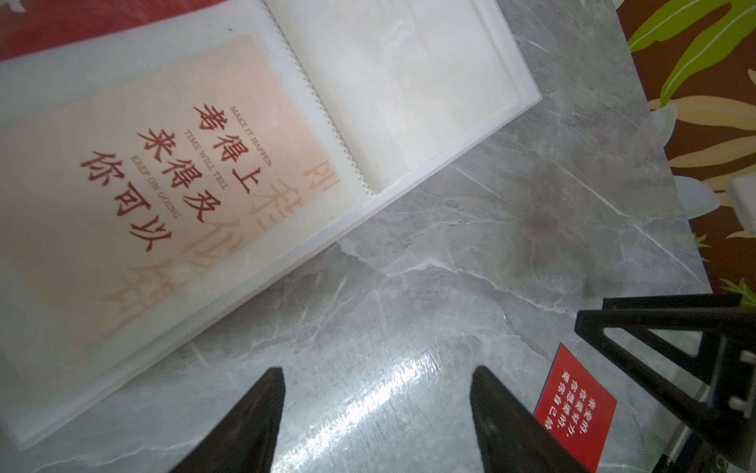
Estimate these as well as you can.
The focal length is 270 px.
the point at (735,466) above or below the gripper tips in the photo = below
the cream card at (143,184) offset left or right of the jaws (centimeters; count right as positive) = -12
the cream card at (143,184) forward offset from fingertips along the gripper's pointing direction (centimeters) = 7
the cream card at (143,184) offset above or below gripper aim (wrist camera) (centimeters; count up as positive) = +5
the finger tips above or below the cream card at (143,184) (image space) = below
